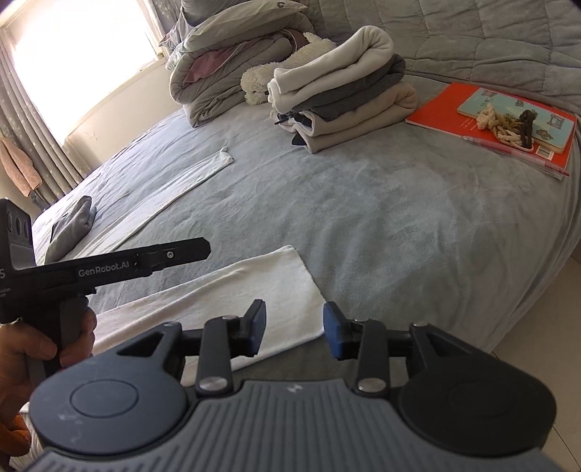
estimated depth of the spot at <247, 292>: 22cm
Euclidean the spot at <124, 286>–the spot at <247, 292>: 21cm
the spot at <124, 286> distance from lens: 31cm
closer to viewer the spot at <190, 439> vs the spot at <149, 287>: The spot at <190, 439>
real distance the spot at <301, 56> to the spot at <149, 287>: 66cm
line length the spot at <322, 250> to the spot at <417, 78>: 43cm
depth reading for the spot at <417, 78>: 42cm
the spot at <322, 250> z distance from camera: 23cm
